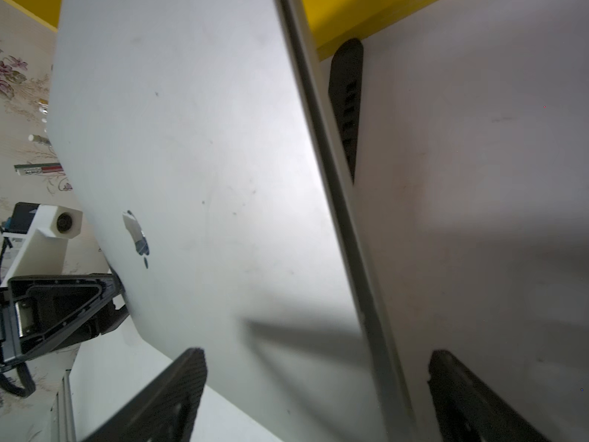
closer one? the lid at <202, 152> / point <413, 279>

lid at <202, 152>

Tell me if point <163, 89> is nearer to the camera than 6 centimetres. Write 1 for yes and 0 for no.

0

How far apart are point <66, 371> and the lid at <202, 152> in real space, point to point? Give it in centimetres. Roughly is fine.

77

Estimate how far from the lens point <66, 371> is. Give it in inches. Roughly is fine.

23

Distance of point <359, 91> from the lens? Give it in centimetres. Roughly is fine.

18

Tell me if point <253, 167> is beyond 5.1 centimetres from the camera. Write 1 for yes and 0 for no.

1

